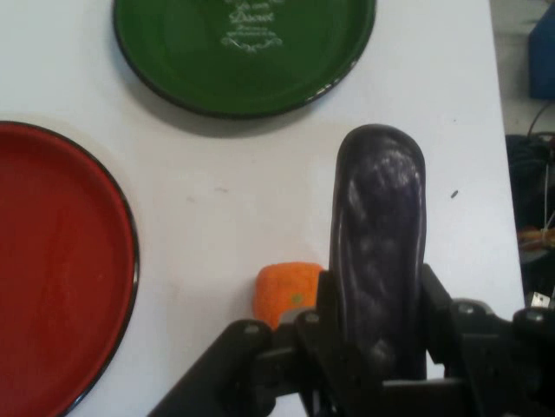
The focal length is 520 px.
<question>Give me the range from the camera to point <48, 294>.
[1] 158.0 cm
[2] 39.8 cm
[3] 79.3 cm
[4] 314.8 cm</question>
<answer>2</answer>
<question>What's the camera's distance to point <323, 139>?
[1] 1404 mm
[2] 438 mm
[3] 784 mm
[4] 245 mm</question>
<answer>2</answer>
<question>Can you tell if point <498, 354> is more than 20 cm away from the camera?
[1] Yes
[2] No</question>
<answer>2</answer>
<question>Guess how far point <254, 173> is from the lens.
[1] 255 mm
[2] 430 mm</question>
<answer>2</answer>
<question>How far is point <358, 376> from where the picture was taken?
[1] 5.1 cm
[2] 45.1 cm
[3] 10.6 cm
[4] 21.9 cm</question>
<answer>3</answer>
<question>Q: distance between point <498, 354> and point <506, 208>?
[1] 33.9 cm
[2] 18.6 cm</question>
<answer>1</answer>
